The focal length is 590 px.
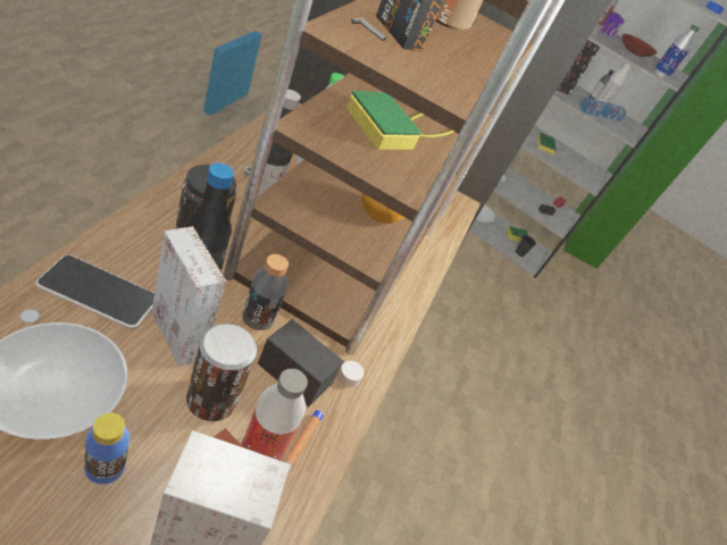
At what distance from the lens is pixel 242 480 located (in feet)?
1.71

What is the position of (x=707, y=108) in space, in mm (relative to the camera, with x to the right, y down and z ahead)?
(1403, -670, 2391)

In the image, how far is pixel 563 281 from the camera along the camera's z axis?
9.168ft

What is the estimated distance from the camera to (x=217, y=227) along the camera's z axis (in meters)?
0.76

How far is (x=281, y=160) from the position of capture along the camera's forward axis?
96.1 cm

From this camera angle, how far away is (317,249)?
815mm

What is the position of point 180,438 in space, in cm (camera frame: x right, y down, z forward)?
(-22.2, 20.2, 70.9)

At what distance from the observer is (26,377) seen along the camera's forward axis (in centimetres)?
69.3

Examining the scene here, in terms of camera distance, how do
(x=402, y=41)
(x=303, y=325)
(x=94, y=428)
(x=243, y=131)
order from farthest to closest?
(x=243, y=131)
(x=303, y=325)
(x=402, y=41)
(x=94, y=428)

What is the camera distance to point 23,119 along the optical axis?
2.29 meters

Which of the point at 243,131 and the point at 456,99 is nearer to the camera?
the point at 456,99

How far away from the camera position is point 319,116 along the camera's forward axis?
0.80 m

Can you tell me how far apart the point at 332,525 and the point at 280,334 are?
99.5 centimetres

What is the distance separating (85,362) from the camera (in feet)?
2.39

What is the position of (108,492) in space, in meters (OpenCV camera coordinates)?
(-0.279, 0.240, 0.640)

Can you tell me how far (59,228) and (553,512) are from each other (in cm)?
186.9

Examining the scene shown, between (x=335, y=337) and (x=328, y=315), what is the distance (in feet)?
0.12

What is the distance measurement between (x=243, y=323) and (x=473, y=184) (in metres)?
0.68

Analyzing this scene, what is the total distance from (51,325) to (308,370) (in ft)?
1.05

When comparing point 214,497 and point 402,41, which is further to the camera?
point 402,41

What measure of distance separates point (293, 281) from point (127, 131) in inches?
73.16

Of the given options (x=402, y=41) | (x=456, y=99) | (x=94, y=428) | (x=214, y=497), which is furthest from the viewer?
(x=402, y=41)
